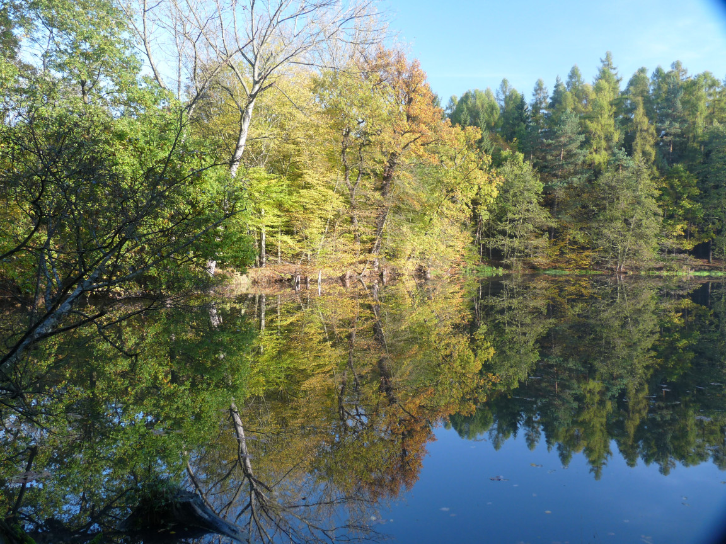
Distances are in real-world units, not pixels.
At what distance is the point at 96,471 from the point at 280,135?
21.0 metres

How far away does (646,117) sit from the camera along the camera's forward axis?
39875mm

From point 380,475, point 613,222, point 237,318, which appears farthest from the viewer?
point 613,222

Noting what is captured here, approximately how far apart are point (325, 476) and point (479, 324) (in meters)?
7.96

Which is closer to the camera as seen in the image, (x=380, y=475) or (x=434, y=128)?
(x=380, y=475)

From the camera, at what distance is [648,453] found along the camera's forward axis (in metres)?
4.03

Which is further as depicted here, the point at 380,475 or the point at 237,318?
the point at 237,318

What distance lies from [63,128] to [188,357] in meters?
3.73

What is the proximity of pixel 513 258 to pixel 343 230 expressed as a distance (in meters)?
19.6

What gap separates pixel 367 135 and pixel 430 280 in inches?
408

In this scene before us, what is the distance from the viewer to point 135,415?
4598mm

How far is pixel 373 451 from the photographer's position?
12.8 ft

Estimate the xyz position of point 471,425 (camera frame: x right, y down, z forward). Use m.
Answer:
(1.20, 1.70, 4.76)

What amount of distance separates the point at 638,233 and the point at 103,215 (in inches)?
1406

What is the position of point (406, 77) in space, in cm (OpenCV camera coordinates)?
(225, -998, 2214)

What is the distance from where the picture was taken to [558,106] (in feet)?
151

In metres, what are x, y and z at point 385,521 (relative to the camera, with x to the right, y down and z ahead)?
(0.16, 1.78, 3.08)

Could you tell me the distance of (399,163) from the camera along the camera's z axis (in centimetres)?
2264

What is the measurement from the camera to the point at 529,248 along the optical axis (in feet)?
116

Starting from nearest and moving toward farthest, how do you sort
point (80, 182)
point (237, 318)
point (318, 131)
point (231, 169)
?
point (80, 182) < point (237, 318) < point (231, 169) < point (318, 131)

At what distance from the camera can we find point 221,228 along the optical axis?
13.4 meters

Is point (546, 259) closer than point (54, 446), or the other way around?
point (54, 446)

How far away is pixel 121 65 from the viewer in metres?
15.0
